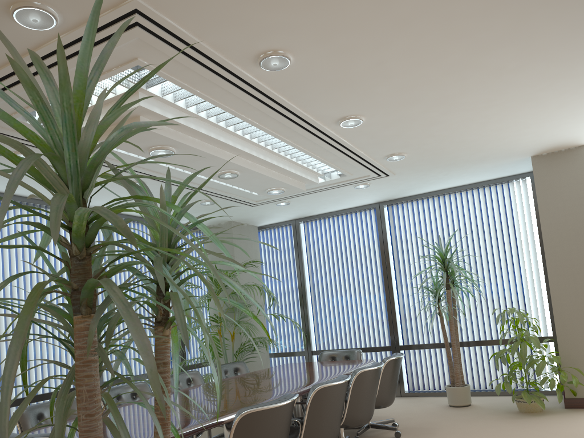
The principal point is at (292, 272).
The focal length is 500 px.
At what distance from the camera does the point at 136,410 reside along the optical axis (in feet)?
13.1

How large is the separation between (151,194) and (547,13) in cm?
290

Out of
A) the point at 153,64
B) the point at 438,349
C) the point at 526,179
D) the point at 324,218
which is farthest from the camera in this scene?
the point at 324,218

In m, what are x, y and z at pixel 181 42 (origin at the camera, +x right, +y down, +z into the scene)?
(-0.65, -1.35, 2.96)

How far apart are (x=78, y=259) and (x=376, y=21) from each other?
2574 millimetres

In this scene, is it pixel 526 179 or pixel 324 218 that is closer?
pixel 526 179

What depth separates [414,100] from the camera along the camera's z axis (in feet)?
13.6

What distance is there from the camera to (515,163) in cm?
641

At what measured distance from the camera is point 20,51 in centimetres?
291

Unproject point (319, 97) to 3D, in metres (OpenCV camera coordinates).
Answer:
(0.22, -1.36, 3.92)

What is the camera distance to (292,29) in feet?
9.70

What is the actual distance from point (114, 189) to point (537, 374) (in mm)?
5270

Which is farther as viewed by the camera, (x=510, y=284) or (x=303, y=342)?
(x=303, y=342)

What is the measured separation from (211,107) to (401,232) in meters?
4.69

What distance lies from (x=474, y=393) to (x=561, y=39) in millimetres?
5100

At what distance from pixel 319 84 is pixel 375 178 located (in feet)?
9.40

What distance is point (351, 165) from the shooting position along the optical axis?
5.79 m

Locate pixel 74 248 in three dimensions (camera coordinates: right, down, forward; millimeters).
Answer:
(-440, -49, 1018)

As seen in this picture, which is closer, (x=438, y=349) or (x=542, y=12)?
(x=542, y=12)

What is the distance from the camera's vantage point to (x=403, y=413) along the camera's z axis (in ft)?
21.2

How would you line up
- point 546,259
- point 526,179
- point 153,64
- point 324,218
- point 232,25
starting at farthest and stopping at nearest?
point 324,218
point 526,179
point 546,259
point 153,64
point 232,25

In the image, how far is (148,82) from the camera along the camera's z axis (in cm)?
351

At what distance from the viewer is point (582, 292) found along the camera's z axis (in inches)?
231
